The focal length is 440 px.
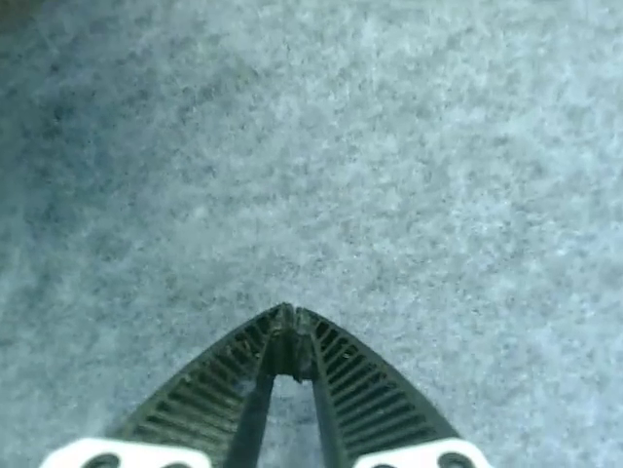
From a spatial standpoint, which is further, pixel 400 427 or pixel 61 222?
pixel 61 222

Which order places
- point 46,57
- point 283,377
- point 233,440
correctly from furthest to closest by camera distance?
1. point 46,57
2. point 283,377
3. point 233,440

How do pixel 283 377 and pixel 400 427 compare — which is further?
pixel 283 377

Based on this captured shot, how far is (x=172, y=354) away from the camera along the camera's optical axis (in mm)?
138

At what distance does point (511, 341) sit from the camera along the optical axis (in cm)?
13.2

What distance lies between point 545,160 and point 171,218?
122mm

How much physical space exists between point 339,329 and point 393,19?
107mm

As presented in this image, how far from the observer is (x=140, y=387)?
13.8 centimetres

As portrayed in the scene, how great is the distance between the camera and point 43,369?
14.1cm

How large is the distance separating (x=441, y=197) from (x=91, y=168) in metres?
0.118

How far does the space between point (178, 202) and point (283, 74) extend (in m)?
0.056

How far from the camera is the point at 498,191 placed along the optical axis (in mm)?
139

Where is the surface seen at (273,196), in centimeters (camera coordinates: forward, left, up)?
(14.4, 1.6, 1.2)

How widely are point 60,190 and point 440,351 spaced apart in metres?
0.135

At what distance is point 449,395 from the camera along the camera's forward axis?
13.2cm

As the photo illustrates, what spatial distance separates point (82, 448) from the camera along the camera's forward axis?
0.071 meters

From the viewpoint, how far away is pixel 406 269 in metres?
0.138

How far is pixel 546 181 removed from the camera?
0.138 m

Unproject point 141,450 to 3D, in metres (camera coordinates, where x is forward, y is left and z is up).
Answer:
(0.073, 0.030, -0.036)

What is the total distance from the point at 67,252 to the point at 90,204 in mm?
17

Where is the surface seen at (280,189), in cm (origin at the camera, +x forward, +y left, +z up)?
(14.4, 1.4, 1.5)

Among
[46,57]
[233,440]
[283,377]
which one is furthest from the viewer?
[46,57]

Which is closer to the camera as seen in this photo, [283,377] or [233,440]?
[233,440]
